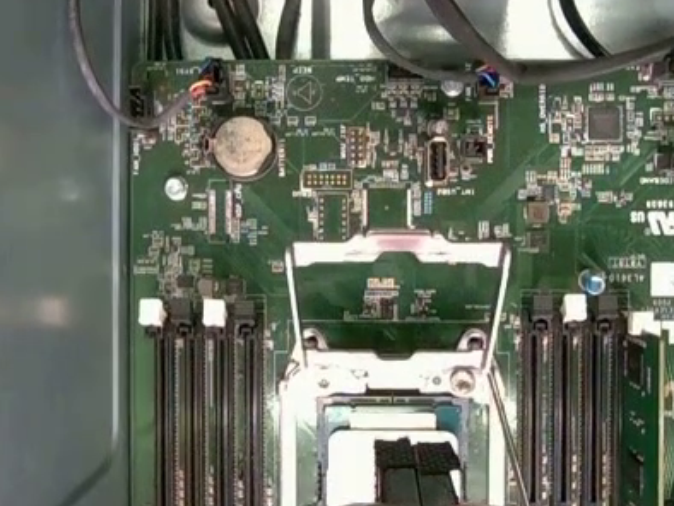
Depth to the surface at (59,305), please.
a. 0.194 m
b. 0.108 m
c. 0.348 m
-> a.
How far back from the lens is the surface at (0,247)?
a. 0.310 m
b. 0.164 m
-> b.
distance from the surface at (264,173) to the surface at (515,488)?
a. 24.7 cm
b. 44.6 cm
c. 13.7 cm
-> c.
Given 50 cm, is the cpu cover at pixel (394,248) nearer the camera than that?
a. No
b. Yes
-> b.
